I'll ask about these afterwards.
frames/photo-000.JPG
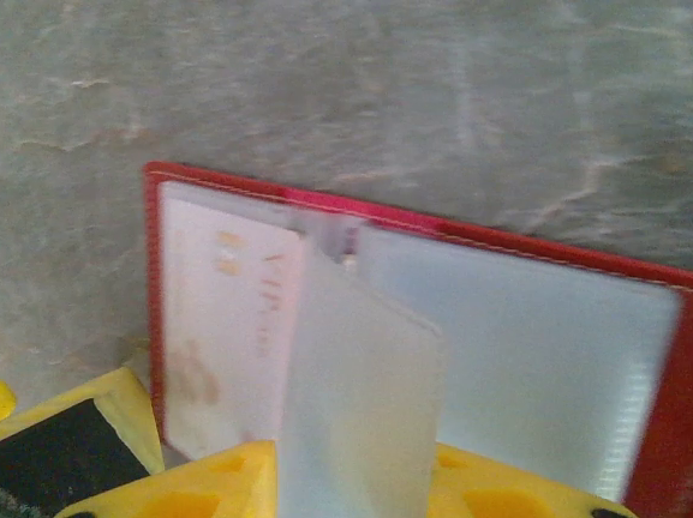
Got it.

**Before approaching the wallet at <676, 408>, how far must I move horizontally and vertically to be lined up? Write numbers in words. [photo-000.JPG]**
six centimetres right and two centimetres up

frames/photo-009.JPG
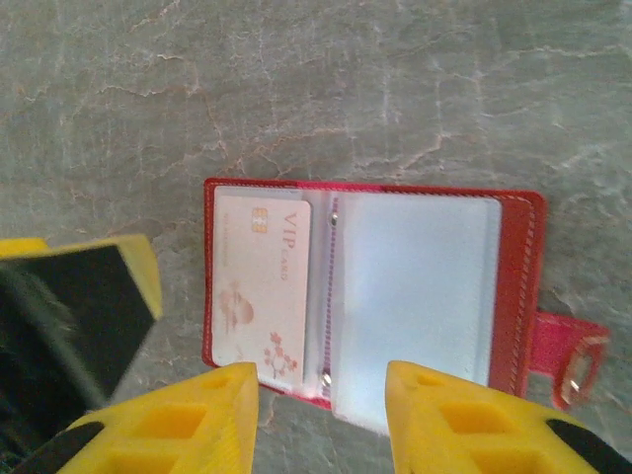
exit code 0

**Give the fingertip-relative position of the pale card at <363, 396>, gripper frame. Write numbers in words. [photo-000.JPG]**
zero centimetres right, one centimetre up and one centimetre forward

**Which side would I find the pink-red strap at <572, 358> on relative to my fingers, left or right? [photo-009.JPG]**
right

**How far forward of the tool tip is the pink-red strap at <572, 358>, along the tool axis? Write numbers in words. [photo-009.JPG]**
three centimetres

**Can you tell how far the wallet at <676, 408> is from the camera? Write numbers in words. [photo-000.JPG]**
eight centimetres

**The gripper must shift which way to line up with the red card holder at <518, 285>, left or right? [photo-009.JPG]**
right

